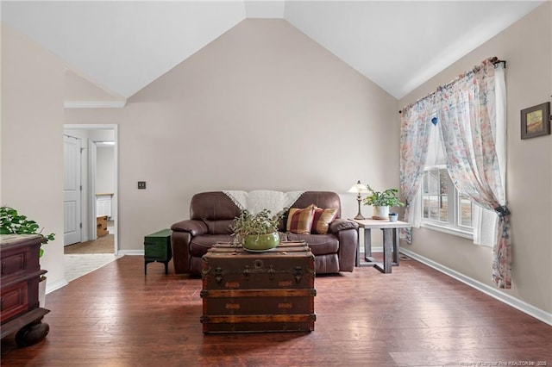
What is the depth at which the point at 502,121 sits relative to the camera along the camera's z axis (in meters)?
2.62

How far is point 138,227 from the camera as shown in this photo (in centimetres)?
454

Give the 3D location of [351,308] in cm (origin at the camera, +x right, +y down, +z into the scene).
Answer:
(66, 110, 252)

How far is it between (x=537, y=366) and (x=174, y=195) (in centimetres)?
432

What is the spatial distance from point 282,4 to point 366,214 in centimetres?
342

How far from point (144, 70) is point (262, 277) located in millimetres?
3563

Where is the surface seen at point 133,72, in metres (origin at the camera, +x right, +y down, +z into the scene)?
(-2.00, -1.56, 4.04)

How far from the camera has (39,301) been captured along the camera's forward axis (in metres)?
2.14

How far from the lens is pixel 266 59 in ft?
15.0

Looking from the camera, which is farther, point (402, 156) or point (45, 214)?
point (402, 156)

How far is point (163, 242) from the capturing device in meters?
3.58

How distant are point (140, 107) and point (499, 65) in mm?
4581

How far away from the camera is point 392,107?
15.3 ft

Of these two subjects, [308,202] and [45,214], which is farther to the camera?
[308,202]

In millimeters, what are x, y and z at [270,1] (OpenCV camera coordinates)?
(-81, -2634, 4156)

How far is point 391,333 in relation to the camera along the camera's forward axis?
2.09 metres

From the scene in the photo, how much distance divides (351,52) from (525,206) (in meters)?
2.97

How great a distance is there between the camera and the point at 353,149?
461 cm

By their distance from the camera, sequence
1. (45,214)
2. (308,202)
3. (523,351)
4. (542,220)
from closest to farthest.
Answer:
(523,351) → (542,220) → (45,214) → (308,202)

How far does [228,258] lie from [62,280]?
2.25m

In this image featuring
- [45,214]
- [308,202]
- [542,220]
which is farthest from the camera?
[308,202]

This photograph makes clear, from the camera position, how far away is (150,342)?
78.2 inches

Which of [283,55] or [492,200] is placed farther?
[283,55]
